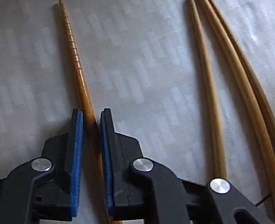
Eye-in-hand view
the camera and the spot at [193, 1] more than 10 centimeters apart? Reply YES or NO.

YES

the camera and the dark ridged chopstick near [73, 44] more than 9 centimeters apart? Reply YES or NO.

YES

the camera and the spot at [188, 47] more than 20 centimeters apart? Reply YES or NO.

NO

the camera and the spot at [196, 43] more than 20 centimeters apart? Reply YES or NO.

NO

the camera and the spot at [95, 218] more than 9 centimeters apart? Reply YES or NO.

YES

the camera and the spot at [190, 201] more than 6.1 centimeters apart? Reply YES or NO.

YES

